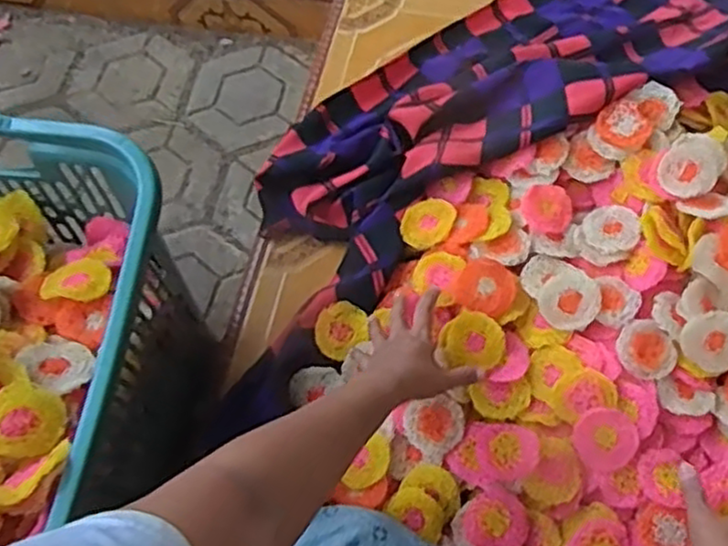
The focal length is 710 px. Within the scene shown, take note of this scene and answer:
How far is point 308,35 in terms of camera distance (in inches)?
44.17

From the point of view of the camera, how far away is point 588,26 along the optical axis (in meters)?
0.96

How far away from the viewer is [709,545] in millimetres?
545

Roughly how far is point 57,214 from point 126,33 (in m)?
0.51

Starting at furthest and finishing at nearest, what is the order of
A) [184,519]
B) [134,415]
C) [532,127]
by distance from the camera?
[532,127], [134,415], [184,519]

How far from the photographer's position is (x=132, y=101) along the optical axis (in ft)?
3.68

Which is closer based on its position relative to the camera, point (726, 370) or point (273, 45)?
point (726, 370)

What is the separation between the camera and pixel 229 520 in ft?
1.35

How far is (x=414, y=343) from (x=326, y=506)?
0.603ft

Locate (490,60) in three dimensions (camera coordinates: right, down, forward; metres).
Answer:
(0.176, -0.288, 0.965)

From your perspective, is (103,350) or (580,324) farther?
(580,324)

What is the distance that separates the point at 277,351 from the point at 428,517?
24.5 centimetres

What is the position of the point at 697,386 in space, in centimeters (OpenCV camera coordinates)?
(35.0, 11.9, 70.8)

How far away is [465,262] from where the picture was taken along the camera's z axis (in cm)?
78.3

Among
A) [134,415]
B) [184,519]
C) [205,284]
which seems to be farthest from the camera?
[205,284]

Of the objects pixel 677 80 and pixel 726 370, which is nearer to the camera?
pixel 726 370

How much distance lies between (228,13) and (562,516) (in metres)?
0.89

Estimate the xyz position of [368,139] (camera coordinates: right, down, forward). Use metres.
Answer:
(0.009, -0.167, 0.903)

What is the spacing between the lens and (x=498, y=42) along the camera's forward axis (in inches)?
38.55

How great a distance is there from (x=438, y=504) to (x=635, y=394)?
231mm

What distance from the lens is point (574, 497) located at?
684 mm

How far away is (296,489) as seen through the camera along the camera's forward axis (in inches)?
18.06

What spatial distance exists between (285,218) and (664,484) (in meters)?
0.52
